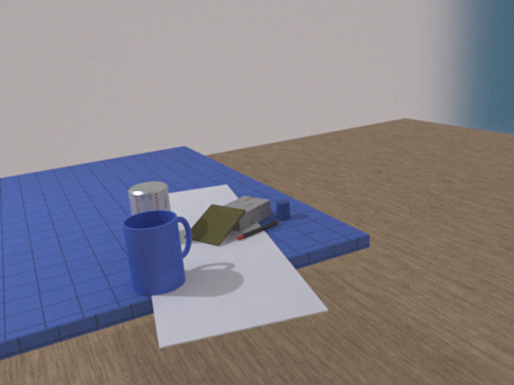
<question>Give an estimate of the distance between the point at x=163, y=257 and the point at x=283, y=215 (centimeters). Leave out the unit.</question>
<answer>34</answer>
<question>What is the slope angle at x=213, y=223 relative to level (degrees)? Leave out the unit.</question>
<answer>24</answer>
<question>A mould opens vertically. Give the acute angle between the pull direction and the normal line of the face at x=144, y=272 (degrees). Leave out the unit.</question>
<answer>90</answer>
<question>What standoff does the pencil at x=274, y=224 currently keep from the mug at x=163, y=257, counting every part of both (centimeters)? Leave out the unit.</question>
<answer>12</answer>
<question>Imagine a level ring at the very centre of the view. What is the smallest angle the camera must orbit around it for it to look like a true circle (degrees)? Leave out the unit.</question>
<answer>73</answer>
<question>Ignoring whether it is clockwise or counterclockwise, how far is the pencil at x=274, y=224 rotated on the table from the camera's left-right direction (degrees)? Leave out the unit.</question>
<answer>42</answer>
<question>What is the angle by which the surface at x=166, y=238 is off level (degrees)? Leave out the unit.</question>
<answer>90</answer>
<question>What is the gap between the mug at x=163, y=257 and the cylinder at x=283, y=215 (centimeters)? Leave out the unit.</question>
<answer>24</answer>
